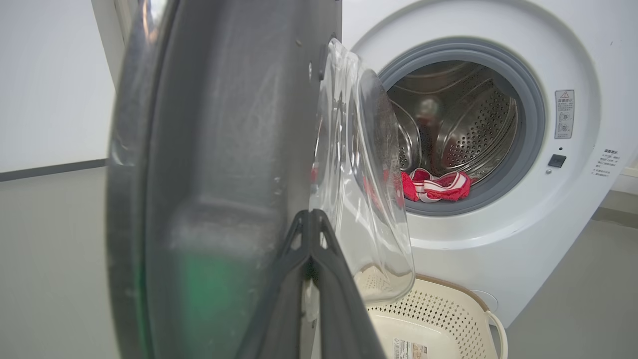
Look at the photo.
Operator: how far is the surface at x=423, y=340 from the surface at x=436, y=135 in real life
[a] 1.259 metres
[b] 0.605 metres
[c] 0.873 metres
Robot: b
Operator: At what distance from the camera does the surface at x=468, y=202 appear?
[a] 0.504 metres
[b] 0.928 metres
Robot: a
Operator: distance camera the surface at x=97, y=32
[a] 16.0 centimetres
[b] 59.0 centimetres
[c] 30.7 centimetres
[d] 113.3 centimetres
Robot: d
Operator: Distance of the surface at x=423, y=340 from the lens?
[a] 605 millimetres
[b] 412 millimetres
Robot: a
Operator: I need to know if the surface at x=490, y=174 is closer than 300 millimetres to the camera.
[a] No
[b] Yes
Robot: a
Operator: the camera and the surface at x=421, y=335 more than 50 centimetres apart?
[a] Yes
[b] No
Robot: a
